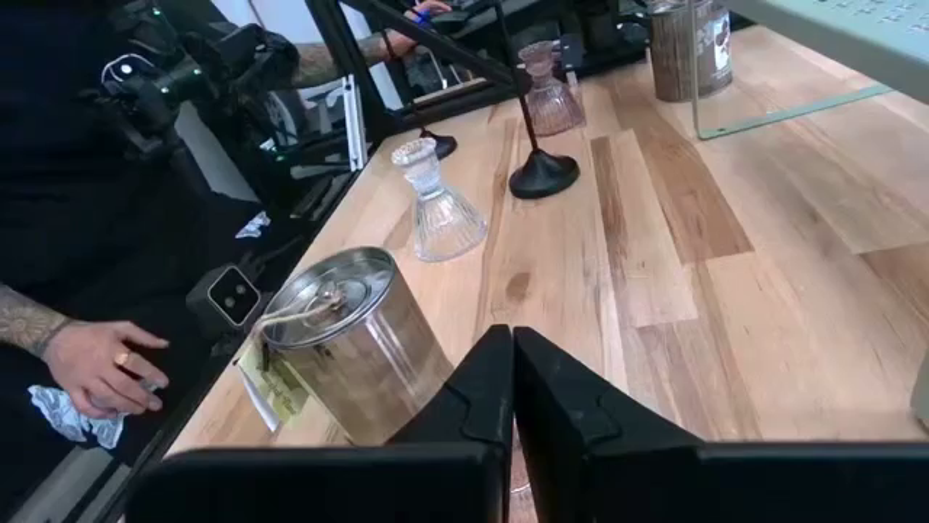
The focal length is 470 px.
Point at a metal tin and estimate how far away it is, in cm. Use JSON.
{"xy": [356, 342], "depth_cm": 21.9}
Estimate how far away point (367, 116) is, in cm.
74.0
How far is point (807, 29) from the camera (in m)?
0.19
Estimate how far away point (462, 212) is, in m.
0.41
